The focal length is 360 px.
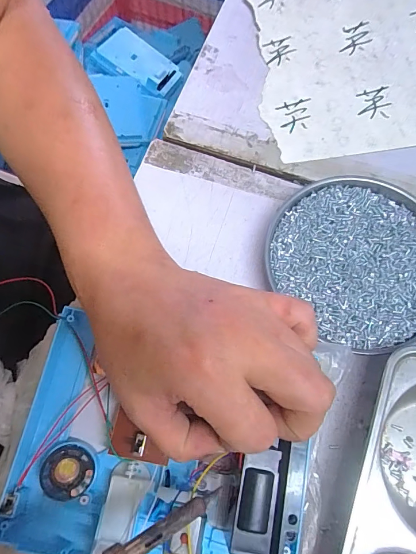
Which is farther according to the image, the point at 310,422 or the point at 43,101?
the point at 43,101

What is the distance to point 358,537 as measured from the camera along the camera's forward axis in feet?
0.610

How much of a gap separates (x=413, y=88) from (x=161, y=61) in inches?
24.89

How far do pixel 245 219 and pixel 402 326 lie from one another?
0.144 metres

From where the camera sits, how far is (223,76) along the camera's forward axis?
0.349m

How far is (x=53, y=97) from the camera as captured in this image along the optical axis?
232 millimetres

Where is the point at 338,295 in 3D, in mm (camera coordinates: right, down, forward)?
(98, 15, 267)

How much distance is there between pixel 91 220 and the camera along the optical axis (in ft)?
0.652

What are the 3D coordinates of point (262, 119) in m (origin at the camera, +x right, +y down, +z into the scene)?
(0.048, -0.137, 0.329)

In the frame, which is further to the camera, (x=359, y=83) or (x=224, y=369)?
(x=359, y=83)

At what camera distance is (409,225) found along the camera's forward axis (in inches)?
10.98

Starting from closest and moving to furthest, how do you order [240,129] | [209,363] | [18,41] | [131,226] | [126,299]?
[209,363] < [126,299] < [131,226] < [18,41] < [240,129]

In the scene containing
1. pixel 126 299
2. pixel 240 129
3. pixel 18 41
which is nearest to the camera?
pixel 126 299

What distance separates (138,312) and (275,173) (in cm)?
19.8

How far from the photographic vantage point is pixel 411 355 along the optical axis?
0.220m

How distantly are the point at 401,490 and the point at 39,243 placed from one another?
35.5 centimetres

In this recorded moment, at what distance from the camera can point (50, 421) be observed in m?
0.211

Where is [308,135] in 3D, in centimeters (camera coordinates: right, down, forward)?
(8.7, -12.1, 32.1)

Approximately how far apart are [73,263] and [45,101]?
0.107 meters

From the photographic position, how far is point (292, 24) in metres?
0.364

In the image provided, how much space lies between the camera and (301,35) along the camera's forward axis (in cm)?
35.8

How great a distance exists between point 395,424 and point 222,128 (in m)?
0.272
